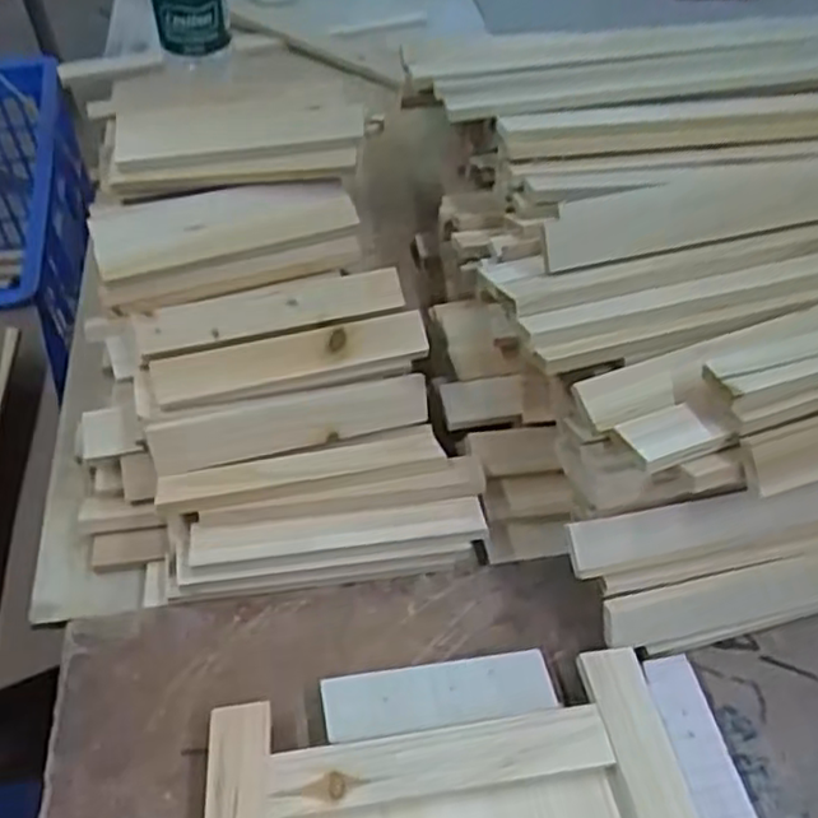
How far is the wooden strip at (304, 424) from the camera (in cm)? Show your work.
Opposite edges: (149, 451), (426, 396)
Physical span ≈ 16.0 cm
Span in pixels = √((426 − 149)² + (451 − 396)²) = 282 px
Focal length ≈ 820 px
Depth = focal length × physical span ÷ span in pixels = 820 × 16.0 ÷ 282 = 46.5 cm
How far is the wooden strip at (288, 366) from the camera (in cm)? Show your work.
Opposite edges: (152, 390), (426, 336)
Physical span ≈ 16.1 cm
Span in pixels = √((426 − 152)² + (390 − 336)²) = 279 px
Depth = focal length × physical span ÷ span in pixels = 820 × 16.1 ÷ 279 = 47.3 cm
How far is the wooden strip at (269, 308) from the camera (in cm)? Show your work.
Opposite edges: (135, 338), (400, 285)
Physical span ≈ 15.9 cm
Span in pixels = √((400 − 135)² + (338 − 285)²) = 270 px
Depth = focal length × physical span ÷ span in pixels = 820 × 15.9 ÷ 270 = 48.3 cm
